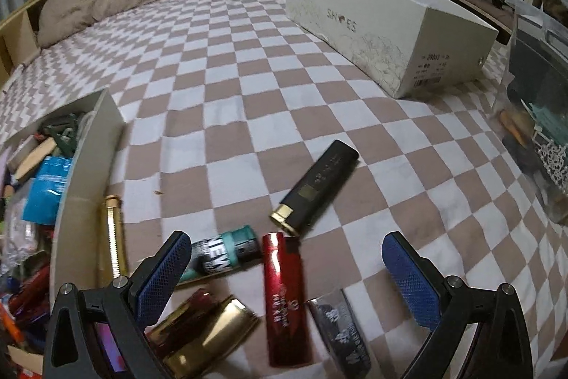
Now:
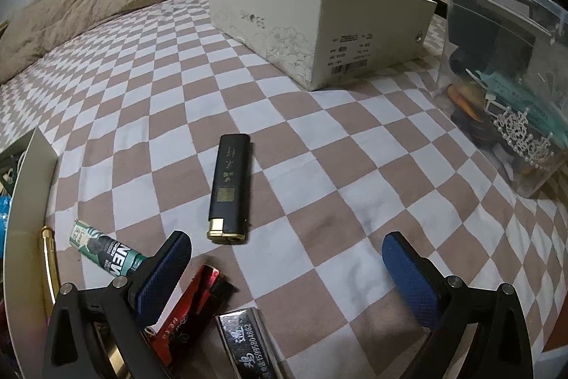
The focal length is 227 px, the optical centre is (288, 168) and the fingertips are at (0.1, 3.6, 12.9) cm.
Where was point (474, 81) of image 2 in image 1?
[525, 112]
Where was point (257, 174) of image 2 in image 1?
[362, 168]
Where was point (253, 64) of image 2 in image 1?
[339, 63]
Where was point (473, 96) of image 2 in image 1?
[523, 125]
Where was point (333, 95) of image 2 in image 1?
[415, 106]
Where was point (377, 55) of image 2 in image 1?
[448, 74]
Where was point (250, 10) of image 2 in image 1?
[340, 11]
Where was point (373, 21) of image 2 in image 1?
[453, 44]
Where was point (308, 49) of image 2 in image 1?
[401, 61]
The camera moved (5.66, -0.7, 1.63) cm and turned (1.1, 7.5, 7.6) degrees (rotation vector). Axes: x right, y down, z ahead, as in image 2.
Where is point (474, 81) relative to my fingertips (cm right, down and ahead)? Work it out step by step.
In image 1: (525, 112)
Lens distortion: too large to triangulate
Estimated depth: about 18.6 cm
Right of the camera: about 22.1 cm
Down from the camera: about -10.3 cm
From the fingertips = (right, down, depth) - fingertips = (22.1, -10.3, 18.6) - (0.1, 3.6, 12.9) = (22.0, -13.9, 5.7) cm
Would closing now pinch that exact spot? no
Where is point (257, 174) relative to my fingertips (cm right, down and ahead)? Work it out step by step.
In image 1: (362, 168)
Lens distortion: small
Without the rotation = (362, 168) rotated by (-1.1, -7.5, -7.6) degrees = (330, 165)
Disparity in x = 330 - 257 = 73 px
Pixels from centre = 330 - 288 = 42 px
Depth = (focal length * move right - pixels from centre * move ahead) / disparity = (227 * 5.66 - 42 * 1.63) / 73 = (1284.82 - 68.46) / 73 = 1216.36 / 73 = 16.7 cm
Right of the camera = (x - centre x) * depth / focal length = (257 - 288) * 16.7 / 227 = -2.3 cm
Down from the camera = (y - centre y) * depth / focal length = (174 - 168) * 16.7 / 227 = 0.4 cm
From the fingertips = (right, down, depth) - fingertips = (-2.3, 0.4, 16.7) - (0.1, 3.6, 12.9) = (-2.4, -3.2, 3.8) cm
Would closing now pinch that exact spot? no
